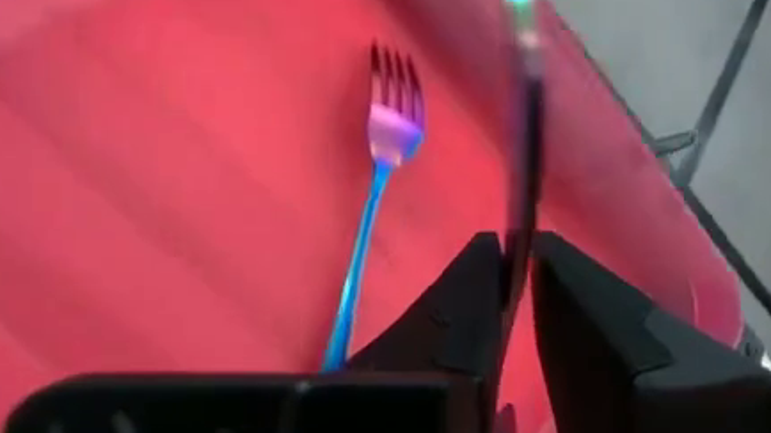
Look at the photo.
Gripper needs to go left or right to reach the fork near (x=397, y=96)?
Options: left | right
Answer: left
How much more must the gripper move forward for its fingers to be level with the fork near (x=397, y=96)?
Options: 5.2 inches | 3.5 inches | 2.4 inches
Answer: 5.2 inches
